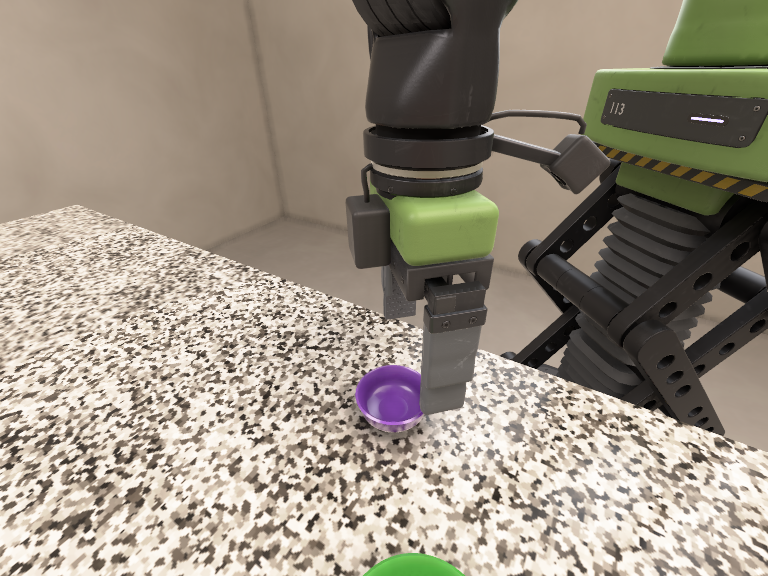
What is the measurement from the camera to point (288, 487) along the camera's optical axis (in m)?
0.224

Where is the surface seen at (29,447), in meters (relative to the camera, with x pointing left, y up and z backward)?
(0.255, -0.115, -0.251)

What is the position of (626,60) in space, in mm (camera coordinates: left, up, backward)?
(-910, 853, -1308)

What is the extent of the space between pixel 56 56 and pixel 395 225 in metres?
2.057

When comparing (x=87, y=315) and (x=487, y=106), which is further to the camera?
(x=87, y=315)

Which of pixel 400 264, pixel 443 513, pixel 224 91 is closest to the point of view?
pixel 400 264

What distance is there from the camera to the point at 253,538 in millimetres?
200

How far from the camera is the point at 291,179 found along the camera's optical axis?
2.517 metres

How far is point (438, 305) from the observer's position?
17.4 centimetres

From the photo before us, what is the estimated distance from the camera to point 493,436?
0.830 ft

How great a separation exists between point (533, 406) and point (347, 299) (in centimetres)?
149.6

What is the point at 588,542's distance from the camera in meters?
0.196

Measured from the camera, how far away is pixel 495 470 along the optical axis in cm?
23.2

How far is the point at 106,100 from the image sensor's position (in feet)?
5.280

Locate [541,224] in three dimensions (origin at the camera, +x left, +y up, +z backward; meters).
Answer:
(-0.788, 0.318, -1.745)

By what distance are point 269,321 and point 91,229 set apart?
18.16 inches

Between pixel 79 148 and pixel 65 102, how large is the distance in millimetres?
184

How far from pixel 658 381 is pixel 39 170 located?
2.181m

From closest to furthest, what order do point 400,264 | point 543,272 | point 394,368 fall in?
point 400,264 < point 394,368 < point 543,272

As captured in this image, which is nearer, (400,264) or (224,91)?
(400,264)

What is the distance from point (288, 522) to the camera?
0.207m

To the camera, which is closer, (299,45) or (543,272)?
(543,272)

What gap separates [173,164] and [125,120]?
0.287 m
